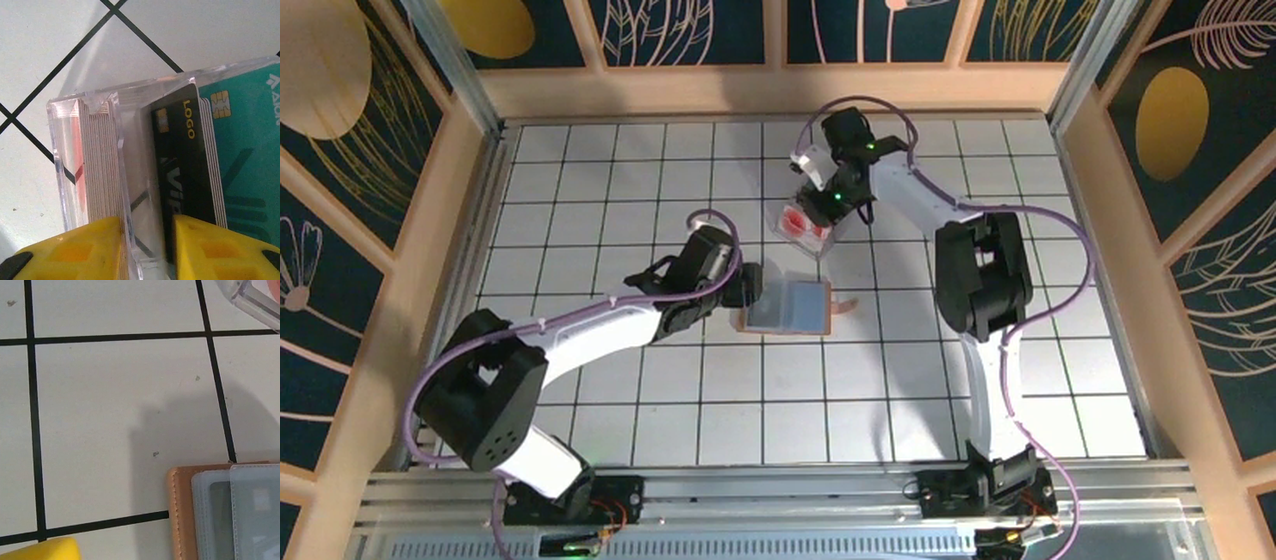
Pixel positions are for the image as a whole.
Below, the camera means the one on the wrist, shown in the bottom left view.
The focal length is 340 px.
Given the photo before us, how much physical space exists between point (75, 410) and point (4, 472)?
45mm

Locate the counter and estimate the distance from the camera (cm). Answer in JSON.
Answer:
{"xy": [106, 283], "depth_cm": 20.7}

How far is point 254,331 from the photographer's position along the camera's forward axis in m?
0.205

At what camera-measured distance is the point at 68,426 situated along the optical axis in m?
0.181

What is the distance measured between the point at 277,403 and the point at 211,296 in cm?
7.8

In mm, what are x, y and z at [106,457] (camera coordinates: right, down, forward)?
(-16, 19, 177)

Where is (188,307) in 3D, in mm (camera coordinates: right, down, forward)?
(30, -68, 206)

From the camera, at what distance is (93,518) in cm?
16.8

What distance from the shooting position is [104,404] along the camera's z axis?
0.607ft

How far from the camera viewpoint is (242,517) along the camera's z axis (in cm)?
16.0

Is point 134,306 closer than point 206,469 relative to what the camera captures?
No

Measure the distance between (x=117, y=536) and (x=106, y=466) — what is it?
34 mm

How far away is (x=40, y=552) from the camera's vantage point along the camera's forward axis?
8.4cm

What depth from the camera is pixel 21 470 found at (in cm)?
17.3

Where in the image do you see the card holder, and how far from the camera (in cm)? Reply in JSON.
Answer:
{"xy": [180, 550], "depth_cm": 15.9}

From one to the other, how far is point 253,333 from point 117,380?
0.292ft

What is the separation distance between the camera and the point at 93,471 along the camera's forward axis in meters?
0.175

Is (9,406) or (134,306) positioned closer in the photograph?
(9,406)

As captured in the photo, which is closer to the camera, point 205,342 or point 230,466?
point 230,466
